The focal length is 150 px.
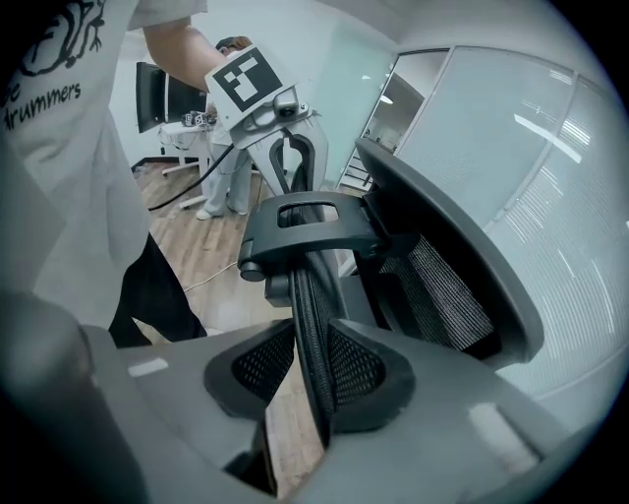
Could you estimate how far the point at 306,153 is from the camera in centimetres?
19.0

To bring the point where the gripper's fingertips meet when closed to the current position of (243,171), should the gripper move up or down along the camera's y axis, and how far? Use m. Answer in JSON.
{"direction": "up", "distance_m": 0.858}

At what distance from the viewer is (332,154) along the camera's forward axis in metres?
2.317

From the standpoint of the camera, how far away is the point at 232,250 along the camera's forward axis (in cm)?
129.0

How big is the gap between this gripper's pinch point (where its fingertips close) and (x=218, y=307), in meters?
1.170

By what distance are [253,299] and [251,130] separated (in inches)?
45.87

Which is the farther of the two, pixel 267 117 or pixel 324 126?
pixel 324 126

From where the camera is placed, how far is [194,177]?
1.727 metres

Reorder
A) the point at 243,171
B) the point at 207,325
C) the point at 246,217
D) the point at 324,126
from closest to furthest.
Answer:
the point at 207,325 → the point at 243,171 → the point at 246,217 → the point at 324,126

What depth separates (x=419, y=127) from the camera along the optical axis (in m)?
1.119

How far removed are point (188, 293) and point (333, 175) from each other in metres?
2.828

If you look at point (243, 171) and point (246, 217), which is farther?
point (246, 217)

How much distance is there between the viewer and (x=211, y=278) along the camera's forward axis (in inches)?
41.96

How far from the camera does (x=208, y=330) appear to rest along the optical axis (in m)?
0.805

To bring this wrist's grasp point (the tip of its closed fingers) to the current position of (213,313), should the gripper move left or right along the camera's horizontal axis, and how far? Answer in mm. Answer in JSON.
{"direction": "left", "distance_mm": 735}

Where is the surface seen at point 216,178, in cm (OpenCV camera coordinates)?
(-94.5, -68.6, 119.3)

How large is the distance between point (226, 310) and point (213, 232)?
80.6 cm

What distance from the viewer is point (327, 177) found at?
8.807ft

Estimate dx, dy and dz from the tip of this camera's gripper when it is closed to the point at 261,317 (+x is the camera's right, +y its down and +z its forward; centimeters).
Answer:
(-39.8, 45.7, 93.0)

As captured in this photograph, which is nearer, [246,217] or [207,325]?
[207,325]

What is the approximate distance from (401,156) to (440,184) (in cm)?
61.7

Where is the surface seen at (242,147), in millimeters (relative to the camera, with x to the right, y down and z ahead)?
(-93, -131, 156)

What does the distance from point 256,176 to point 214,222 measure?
1.228 m

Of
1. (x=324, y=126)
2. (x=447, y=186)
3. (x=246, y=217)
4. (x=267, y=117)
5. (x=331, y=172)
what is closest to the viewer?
(x=267, y=117)

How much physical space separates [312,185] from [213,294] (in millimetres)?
1200

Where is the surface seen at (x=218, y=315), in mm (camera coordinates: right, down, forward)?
(-704, 476, 922)

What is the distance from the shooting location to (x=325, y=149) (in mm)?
178
